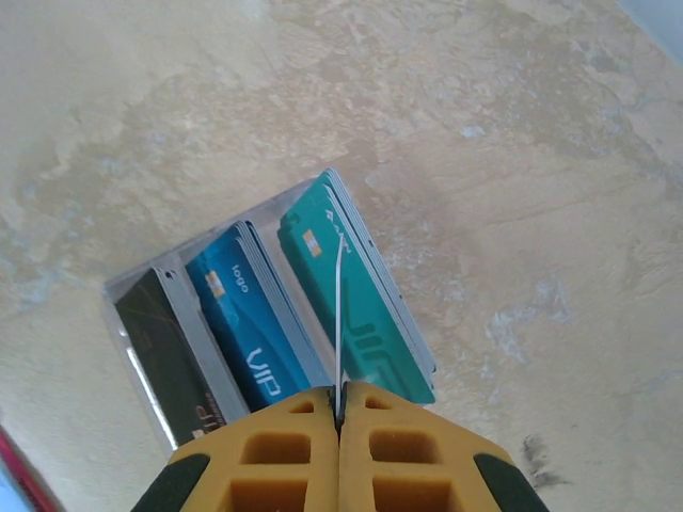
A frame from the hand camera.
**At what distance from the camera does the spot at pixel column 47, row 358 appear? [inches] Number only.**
8.1

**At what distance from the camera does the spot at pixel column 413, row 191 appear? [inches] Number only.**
9.8

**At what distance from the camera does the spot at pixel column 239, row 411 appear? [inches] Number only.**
6.6

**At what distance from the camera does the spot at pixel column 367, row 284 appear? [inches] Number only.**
6.3

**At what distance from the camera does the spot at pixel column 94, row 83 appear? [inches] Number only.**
9.1

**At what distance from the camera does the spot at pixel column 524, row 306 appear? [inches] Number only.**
9.7

